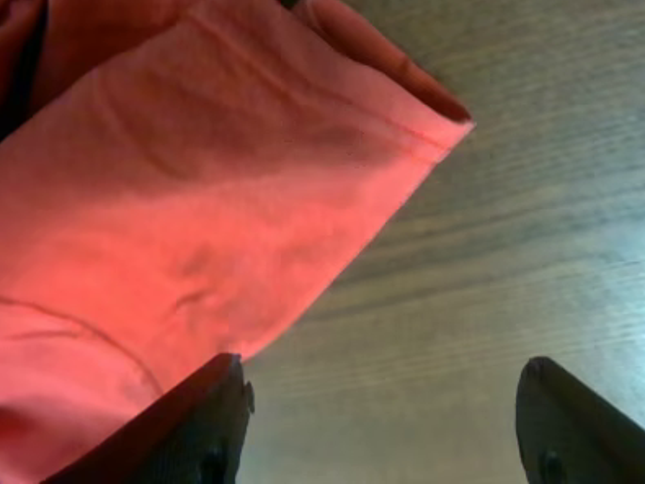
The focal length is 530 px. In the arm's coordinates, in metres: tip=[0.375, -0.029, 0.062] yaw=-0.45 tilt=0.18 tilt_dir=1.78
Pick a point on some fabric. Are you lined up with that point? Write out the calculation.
Fabric: pixel (93, 255)
Where the gripper would land: (407, 240)
Offset right in the image ~ -0.084 m
Offset up in the image ~ 0.002 m
Image right, in the arm's axes = (cos(yaw), sin(yaw)) = (cos(-0.45), sin(-0.45)) = (0.900, -0.435)
Image up, in the arm's axes = (-sin(yaw), cos(yaw)) = (0.435, 0.900)
Move = offset right * image right + offset up * image up = -0.084 * (0.900, -0.435) + 0.002 * (0.435, 0.900) = (-0.075, 0.038) m
Goal = tip + move = (0.375, -0.029) + (-0.075, 0.038) = (0.300, 0.009) m
Length of the move = sqrt((-0.075)**2 + 0.038**2) = 0.084 m
Lined up (within 0.02 m)? 0.084 >= 0.02, so no
